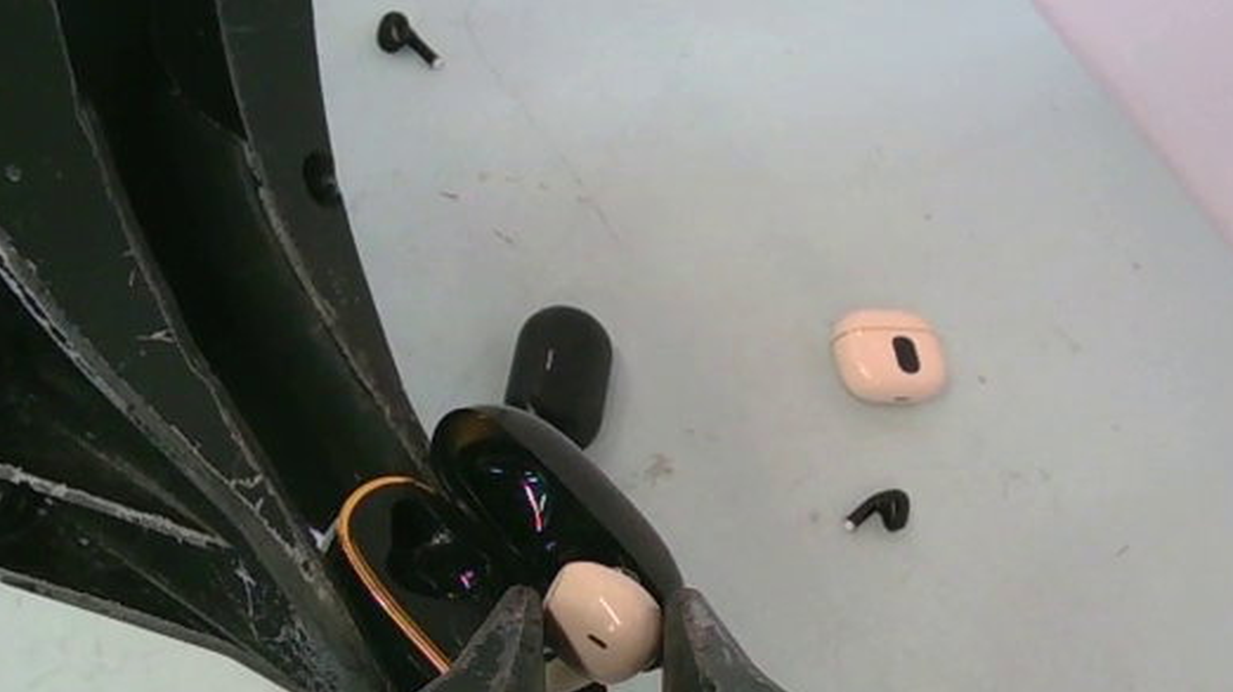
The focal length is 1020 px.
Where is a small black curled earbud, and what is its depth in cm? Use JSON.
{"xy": [889, 506], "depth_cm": 44.0}
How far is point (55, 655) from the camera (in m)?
0.320
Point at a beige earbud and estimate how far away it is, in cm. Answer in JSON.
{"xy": [603, 617], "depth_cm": 14.3}
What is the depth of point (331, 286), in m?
0.166
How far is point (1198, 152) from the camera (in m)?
0.618
